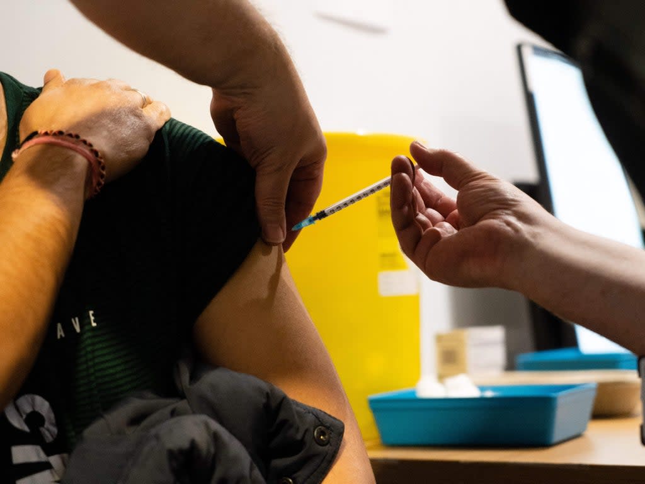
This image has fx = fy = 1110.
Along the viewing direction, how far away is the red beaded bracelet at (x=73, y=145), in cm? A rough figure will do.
Somewhere near 87 centimetres.
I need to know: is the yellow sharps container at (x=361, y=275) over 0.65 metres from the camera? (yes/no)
yes
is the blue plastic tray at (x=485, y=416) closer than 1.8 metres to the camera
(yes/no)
yes
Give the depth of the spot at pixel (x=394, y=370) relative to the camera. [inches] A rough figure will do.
46 inches or so.
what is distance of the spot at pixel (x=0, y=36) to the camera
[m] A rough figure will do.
It's roughly 1.06 metres from the lens.
